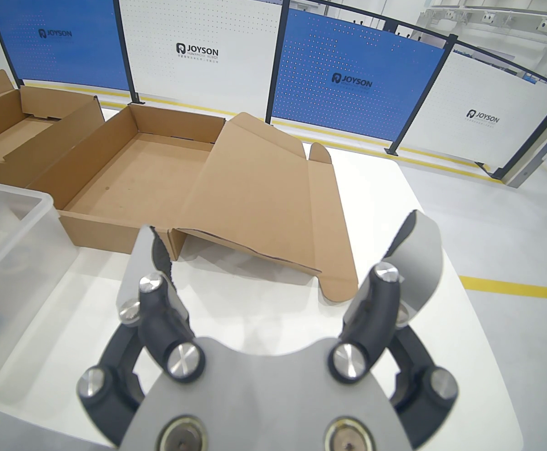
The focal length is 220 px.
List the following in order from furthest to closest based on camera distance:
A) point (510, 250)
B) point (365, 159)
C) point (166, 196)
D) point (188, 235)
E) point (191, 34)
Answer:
point (191, 34), point (510, 250), point (365, 159), point (166, 196), point (188, 235)

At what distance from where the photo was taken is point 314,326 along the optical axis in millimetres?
279

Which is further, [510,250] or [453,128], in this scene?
[453,128]

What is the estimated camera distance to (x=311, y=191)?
1.434 ft

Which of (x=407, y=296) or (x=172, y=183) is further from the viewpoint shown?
(x=172, y=183)

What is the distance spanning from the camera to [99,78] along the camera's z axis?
2.118 m

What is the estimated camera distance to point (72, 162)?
0.327 metres

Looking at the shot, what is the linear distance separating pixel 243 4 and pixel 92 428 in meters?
2.500

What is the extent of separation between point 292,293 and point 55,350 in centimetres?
27.6

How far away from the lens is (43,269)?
8.98 inches

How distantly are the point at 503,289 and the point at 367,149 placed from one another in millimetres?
1659

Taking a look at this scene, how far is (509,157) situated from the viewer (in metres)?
2.309

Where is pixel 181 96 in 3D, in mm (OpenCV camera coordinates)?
(-992, -1399, 2243)

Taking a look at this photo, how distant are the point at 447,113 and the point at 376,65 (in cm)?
91.1

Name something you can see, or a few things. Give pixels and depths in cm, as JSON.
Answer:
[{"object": "table", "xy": [90, 284], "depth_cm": 26.3}]

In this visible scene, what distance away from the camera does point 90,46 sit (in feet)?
6.175

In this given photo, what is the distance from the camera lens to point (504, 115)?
1997mm

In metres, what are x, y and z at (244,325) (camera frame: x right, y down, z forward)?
(-0.034, 0.121, 0.266)
